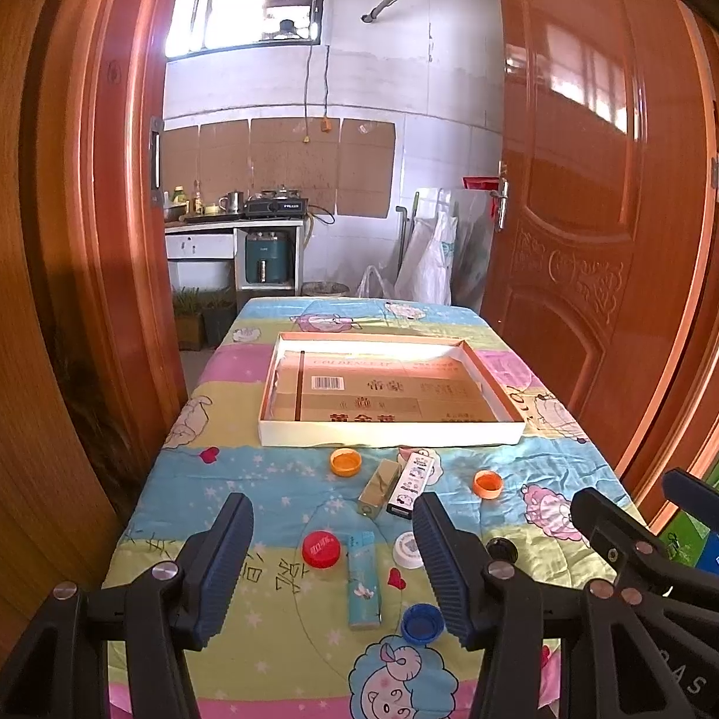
Input: Relative to the cartoon-print cloth located at (x=280, y=484), tell me if the shallow cardboard tray located at (x=391, y=433) is right or left in the image.
Output: right
Input: Is the gripper opening of 6 centimeters too narrow to fit around the red cap located at (x=321, y=550)?
Output: No
Input: Across the image, toward the white patterned box located at (x=414, y=482), which way does the cartoon-print cloth located at (x=280, y=484) need to go? Left or right?
Output: right
Input: In the wrist camera's frame, what's the left/right, up/down and forward/back translation from the red cap located at (x=321, y=550) to the gold box located at (x=379, y=487)? Answer in cm. Count right and up and forward as positive.
Output: [5.0, 3.8, 5.2]
Input: In the photo, is the blue cap located at (x=421, y=622) further right or further left than the cartoon-print cloth located at (x=280, y=484)?
Output: right
Input: For the blue cap located at (x=421, y=622) to reach the shallow cardboard tray located at (x=391, y=433), which vertical direction in the image does it need to move?
Output: up
